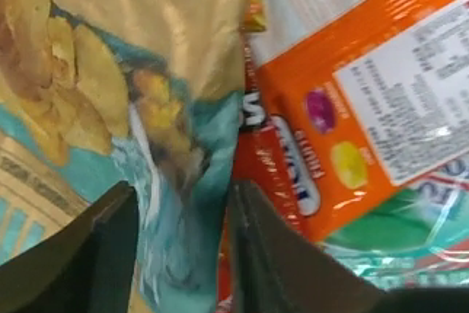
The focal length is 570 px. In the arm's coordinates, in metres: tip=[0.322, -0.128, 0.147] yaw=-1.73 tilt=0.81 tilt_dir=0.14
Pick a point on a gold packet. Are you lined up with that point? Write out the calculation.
Gold packet: at (102, 12)
Going straight down, the gripper lands at: (188, 187)
Gap right in the image ~ -0.034 m
Gap up in the image ~ 0.049 m
Image right, in the arm's axes = (cos(yaw), sin(yaw)) = (cos(-1.73), sin(-1.73)) = (-0.159, -0.987)
Image up, in the arm's axes = (-sin(yaw), cos(yaw)) = (0.987, -0.159)
Move = gap right * image right + gap up * image up = -0.034 * (-0.159, -0.987) + 0.049 * (0.987, -0.159) = (0.054, 0.026) m
New position = tip + move = (0.322, -0.128) + (0.054, 0.026) = (0.376, -0.102) m
Length of the move = sqrt(0.054**2 + 0.026**2) = 0.060 m
Lined up (within 0.02 m)? 0.060 >= 0.02, so no
